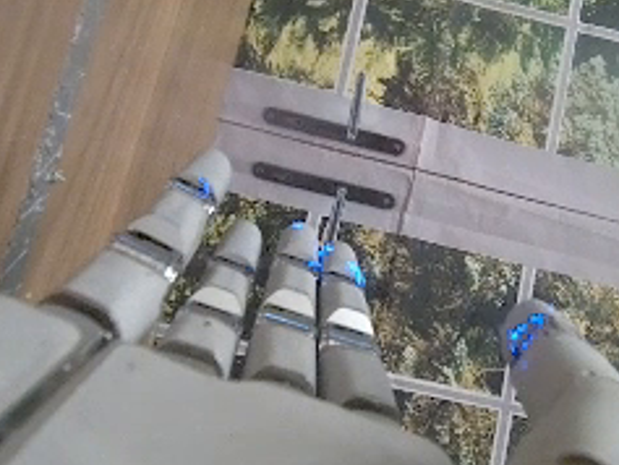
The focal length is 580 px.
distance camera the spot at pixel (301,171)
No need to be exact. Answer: roughly 51 centimeters
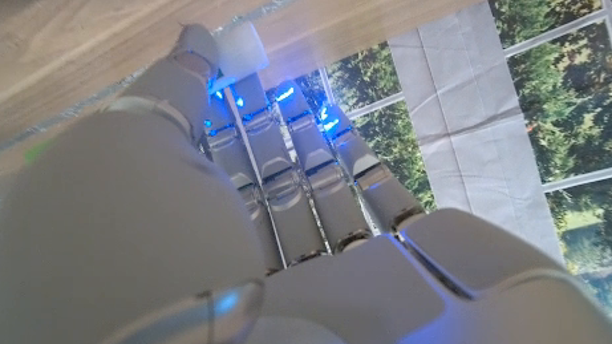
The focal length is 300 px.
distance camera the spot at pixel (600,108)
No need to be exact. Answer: roughly 43 centimeters
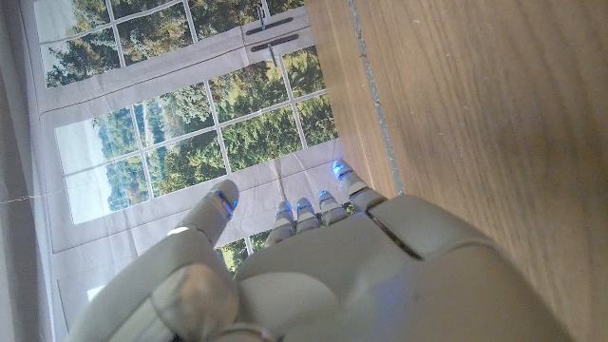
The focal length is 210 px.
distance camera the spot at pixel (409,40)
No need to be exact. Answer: roughly 18 centimeters
